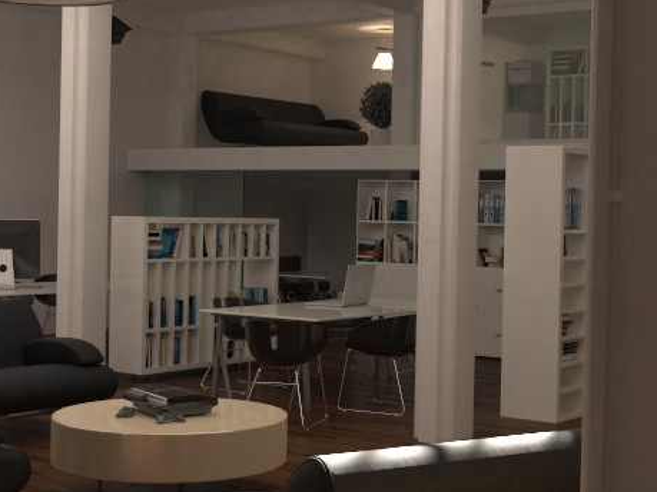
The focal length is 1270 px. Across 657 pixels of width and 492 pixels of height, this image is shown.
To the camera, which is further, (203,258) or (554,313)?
(203,258)

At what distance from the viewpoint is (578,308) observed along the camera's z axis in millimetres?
12628

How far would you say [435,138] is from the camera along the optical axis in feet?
36.2

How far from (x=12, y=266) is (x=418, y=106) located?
21.1ft

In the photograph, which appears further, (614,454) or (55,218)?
(55,218)

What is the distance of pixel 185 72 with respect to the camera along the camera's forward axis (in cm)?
2187

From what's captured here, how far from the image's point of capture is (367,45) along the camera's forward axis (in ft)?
79.7

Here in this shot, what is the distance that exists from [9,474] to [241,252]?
8.42 meters

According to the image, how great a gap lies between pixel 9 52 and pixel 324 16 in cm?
481

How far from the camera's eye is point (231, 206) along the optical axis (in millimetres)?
20479

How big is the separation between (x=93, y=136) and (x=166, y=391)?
5715 mm

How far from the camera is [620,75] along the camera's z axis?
3238 millimetres

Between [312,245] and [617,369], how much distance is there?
21915 mm

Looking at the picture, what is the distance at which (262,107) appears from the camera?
23.1 m

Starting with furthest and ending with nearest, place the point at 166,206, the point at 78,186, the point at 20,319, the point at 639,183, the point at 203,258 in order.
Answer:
the point at 166,206
the point at 203,258
the point at 78,186
the point at 20,319
the point at 639,183

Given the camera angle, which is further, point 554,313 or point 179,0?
point 179,0

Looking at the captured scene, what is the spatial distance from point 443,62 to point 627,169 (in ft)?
25.9

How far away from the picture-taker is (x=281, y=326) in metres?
11.7

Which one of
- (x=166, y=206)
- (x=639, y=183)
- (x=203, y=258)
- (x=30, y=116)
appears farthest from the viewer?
(x=166, y=206)

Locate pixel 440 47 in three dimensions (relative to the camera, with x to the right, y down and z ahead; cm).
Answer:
(98, -173, 1101)

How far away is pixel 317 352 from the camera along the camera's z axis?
12.0m

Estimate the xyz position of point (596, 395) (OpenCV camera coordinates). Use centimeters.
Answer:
(70, 39, 329)

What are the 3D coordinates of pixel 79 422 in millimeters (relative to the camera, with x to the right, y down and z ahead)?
(-1648, 1172, 8570)
